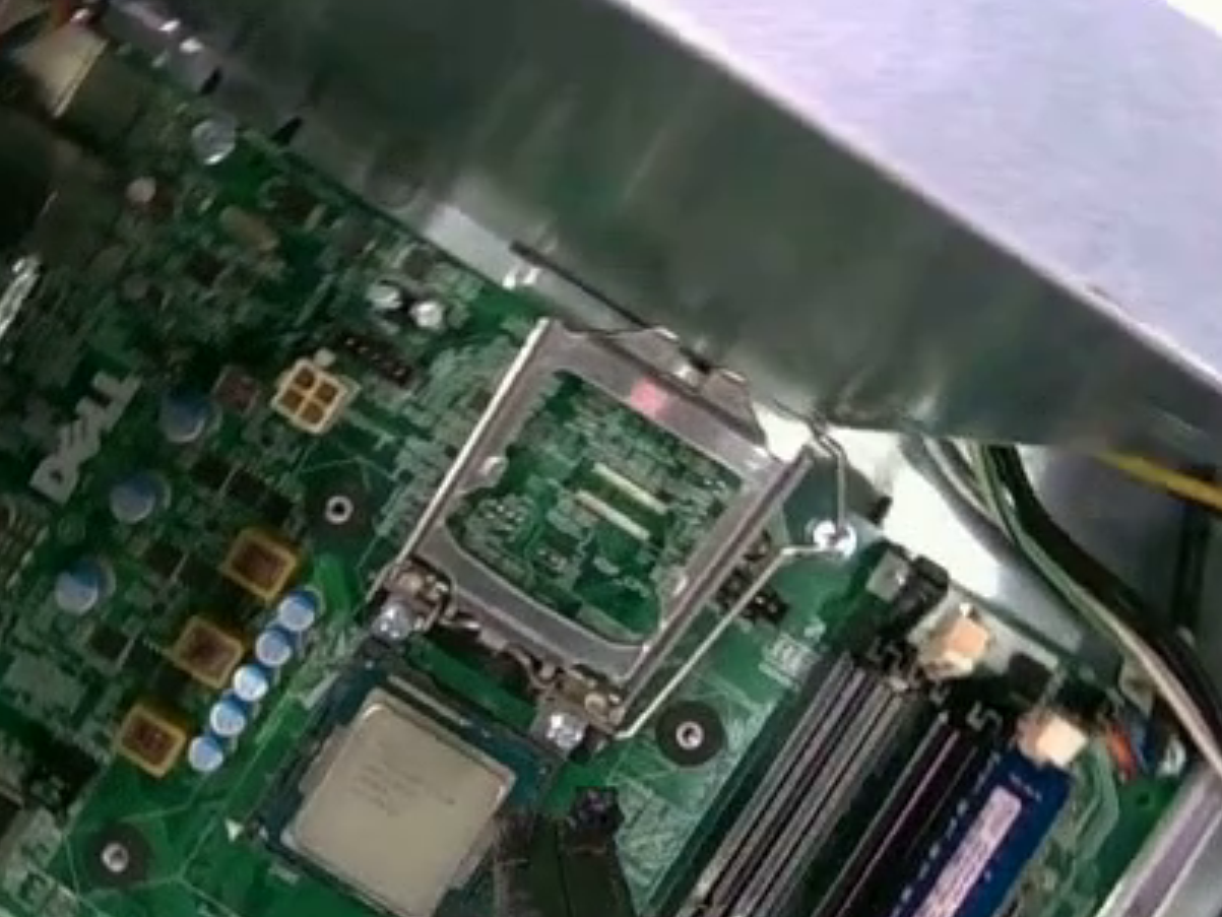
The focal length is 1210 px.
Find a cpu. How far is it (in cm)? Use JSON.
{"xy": [397, 793], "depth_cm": 21.3}
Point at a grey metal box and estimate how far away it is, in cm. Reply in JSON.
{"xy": [973, 7], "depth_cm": 7.6}
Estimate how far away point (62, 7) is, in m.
0.174
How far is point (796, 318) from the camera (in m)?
0.135
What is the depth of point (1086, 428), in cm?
10.4
